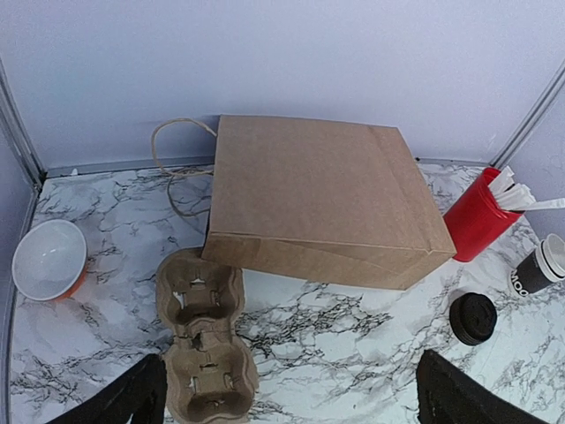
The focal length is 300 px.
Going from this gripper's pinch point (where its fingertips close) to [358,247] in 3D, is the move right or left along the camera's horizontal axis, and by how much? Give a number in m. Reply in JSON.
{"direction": "right", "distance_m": 0.073}

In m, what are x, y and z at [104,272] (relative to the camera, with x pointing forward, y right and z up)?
(0.359, -0.256, -0.076)

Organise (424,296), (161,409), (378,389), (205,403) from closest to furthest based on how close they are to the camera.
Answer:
(161,409) < (205,403) < (378,389) < (424,296)

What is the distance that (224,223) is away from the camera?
270 mm

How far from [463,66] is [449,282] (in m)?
0.42

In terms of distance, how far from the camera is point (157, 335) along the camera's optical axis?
32.9 cm

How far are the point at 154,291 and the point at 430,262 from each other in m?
0.37

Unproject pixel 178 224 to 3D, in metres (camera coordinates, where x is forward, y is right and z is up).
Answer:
(0.430, -0.164, -0.010)

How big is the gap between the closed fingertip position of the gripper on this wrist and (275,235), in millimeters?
185

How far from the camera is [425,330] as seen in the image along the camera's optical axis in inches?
15.77

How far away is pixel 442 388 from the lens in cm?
7.2

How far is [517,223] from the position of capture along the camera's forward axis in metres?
0.61

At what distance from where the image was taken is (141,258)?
38.5 centimetres

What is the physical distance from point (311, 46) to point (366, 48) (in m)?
0.10

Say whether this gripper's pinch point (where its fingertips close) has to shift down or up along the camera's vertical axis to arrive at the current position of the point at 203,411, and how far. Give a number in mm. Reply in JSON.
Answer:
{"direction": "down", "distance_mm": 155}

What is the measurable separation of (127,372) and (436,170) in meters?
0.72

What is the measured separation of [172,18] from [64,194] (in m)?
0.34

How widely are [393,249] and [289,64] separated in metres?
0.32

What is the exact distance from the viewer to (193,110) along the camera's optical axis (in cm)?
45.0

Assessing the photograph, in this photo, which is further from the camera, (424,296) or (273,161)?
(424,296)

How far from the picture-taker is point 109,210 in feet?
1.37

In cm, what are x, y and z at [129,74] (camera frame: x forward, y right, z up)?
(36.6, -23.6, 21.3)

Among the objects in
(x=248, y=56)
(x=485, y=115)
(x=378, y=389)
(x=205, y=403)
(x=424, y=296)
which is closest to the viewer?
(x=205, y=403)

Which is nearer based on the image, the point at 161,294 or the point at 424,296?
the point at 161,294

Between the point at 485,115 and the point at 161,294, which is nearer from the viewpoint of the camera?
the point at 161,294

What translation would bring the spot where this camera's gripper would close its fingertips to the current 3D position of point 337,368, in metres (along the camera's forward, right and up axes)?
(0.254, 0.063, -0.141)

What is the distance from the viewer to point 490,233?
0.42 m
